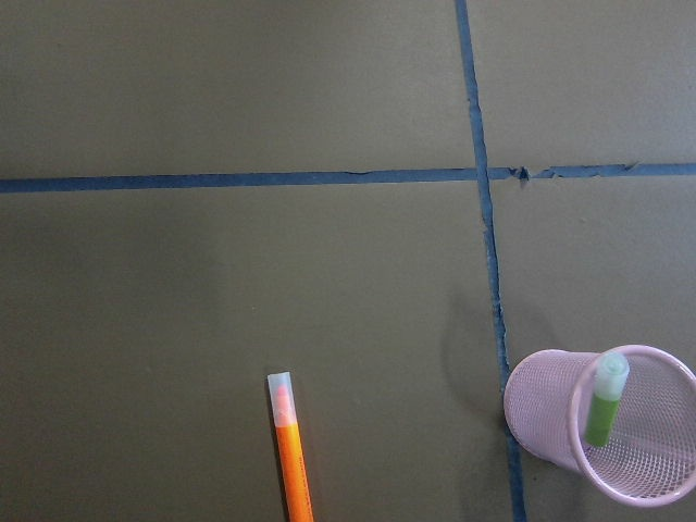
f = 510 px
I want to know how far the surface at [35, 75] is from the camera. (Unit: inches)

14.9

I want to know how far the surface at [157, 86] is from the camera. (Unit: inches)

15.3

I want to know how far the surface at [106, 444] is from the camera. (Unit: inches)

13.5

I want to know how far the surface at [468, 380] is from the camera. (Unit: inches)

14.9

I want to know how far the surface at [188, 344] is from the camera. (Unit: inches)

14.2

